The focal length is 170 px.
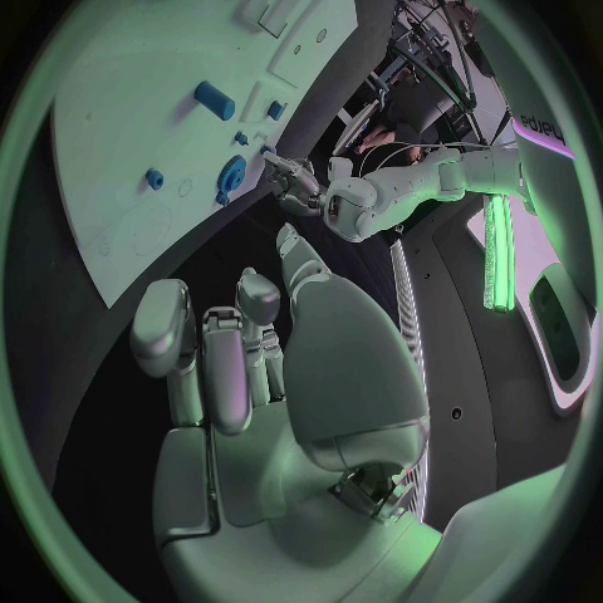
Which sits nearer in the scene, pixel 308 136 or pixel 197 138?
pixel 197 138

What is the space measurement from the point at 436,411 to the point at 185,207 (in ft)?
5.386

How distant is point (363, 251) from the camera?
6.082 feet

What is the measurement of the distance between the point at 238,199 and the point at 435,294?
6.592ft

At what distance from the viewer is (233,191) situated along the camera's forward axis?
1.026ft

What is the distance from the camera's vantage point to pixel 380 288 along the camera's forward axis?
1.780 meters

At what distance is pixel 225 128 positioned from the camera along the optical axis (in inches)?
6.37

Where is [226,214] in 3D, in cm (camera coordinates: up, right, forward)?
(17.5, -17.5, 37.9)

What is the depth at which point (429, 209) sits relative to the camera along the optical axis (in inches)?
88.20

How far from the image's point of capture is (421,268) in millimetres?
1866

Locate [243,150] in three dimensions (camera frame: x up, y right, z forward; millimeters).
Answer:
(207, -92, 235)

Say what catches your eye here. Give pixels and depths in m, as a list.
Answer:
- gear (230, 175): 0.240 m

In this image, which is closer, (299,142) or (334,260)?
(299,142)

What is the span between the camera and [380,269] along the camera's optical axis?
6.592 feet

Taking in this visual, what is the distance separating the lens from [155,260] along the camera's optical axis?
20.9 centimetres

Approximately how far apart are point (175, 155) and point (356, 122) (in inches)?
65.38

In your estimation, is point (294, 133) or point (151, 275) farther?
point (294, 133)

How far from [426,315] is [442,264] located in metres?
0.646
